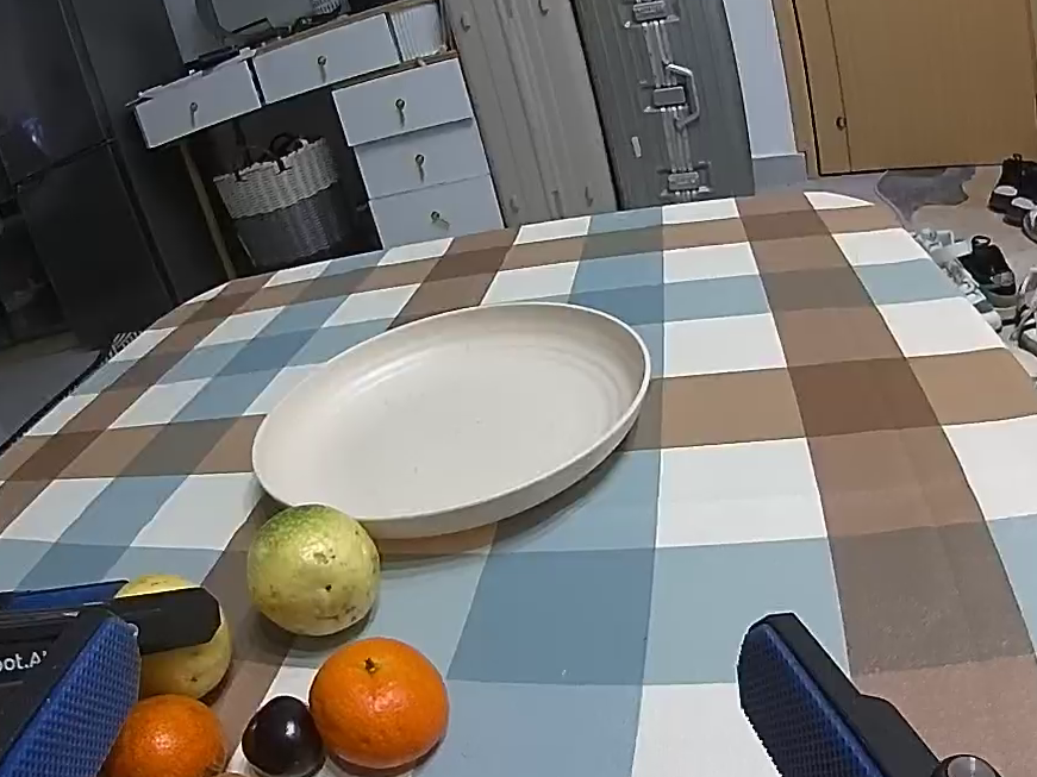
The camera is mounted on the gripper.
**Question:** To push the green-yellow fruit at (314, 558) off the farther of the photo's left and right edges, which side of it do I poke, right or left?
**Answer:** Left.

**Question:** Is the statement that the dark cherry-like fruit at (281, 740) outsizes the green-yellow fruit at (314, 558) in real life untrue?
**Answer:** Yes.

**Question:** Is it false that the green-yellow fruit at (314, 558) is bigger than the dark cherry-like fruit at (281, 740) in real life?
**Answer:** No.

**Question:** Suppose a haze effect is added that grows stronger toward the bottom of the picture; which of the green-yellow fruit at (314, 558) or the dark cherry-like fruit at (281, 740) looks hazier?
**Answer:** The dark cherry-like fruit.

